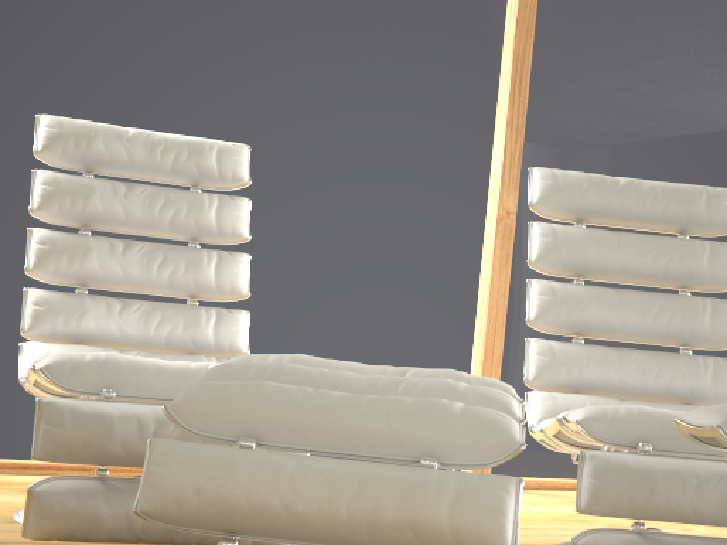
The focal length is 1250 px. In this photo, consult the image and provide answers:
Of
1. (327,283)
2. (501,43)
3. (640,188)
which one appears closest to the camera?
(640,188)

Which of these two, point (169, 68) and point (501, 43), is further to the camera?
point (501, 43)

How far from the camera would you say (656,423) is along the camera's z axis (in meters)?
2.54

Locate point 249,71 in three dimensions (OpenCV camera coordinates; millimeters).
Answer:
(-347, -611, 3873)

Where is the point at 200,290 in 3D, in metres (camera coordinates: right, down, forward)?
(-0.42, 0.05, 3.23)

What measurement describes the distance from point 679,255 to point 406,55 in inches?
52.6

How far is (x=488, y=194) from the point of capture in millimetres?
4307

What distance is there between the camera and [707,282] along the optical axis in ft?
10.5

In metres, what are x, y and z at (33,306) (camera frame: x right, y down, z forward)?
(-0.80, 0.08, 3.04)

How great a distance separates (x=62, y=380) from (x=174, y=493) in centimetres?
80

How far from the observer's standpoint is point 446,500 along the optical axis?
1781mm

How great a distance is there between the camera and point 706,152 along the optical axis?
15.7 feet

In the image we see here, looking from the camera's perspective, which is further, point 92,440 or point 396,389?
point 92,440

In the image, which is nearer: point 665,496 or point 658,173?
point 665,496

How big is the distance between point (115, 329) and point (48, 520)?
28.2 inches

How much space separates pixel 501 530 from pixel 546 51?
2913 millimetres

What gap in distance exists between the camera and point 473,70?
4.27 meters

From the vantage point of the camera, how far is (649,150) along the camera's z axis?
15.3 ft

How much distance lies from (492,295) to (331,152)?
2.51 feet

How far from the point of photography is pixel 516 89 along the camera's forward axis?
4.33 meters

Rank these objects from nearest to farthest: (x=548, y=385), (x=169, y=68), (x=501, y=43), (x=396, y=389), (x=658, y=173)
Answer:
(x=396, y=389) < (x=548, y=385) < (x=169, y=68) < (x=501, y=43) < (x=658, y=173)

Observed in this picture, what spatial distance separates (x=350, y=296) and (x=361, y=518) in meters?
2.28

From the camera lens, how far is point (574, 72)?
4.48m
